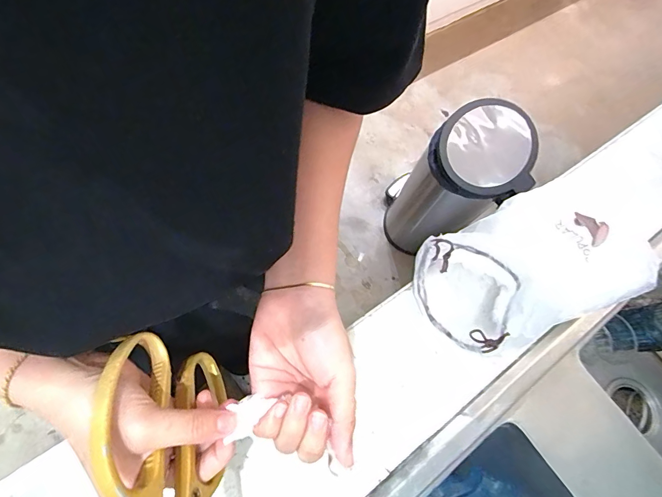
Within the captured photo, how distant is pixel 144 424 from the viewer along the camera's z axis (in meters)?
0.20

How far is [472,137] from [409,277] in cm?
47.3

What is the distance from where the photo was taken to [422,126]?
4.739ft

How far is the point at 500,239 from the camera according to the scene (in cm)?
37.1

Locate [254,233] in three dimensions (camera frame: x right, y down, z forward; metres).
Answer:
(-0.043, -0.008, 0.207)

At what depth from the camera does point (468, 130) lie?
0.95 metres

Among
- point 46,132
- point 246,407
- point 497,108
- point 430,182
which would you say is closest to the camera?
point 46,132

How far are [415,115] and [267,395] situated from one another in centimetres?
143.0

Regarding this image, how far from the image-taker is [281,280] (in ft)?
0.83

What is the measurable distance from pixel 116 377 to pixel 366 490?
23.0 cm

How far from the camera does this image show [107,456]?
0.600 ft

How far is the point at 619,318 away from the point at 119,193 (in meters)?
0.74

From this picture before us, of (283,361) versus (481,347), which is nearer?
(283,361)

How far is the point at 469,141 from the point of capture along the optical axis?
96.2 centimetres

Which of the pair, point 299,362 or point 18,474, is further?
point 18,474

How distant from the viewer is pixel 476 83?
1.59 meters

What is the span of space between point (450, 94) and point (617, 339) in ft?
4.19

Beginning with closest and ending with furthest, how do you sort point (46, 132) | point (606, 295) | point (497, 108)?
point (46, 132)
point (606, 295)
point (497, 108)

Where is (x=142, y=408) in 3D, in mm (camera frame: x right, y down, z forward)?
(-105, 89, 204)

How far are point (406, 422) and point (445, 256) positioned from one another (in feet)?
0.54

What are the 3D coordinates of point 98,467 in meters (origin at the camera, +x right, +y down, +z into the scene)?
(-0.116, 0.110, 0.182)

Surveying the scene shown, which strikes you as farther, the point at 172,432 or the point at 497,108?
the point at 497,108

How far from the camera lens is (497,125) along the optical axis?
3.158 ft
